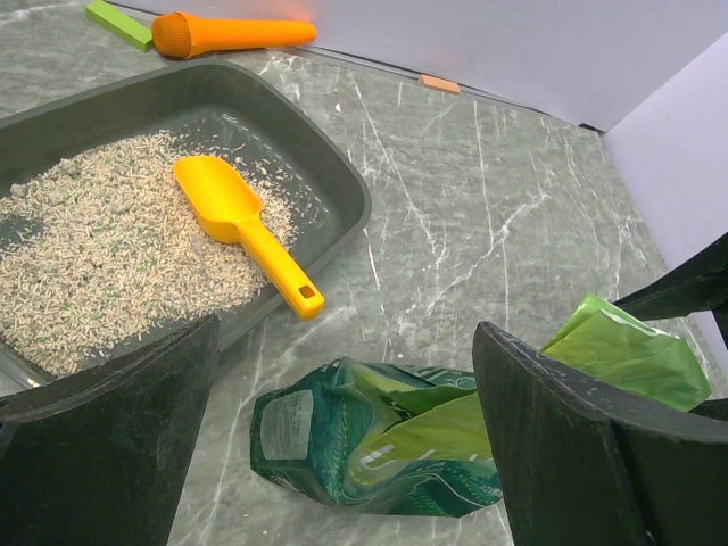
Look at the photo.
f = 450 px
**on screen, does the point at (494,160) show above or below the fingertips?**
above

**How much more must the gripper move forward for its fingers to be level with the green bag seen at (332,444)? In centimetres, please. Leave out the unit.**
1.9

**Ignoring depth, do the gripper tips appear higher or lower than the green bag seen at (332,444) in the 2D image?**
higher

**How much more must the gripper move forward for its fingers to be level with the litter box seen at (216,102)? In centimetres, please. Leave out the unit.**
39.3

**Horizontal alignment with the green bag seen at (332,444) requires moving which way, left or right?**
left

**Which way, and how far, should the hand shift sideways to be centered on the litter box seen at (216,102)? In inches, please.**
6.6 left

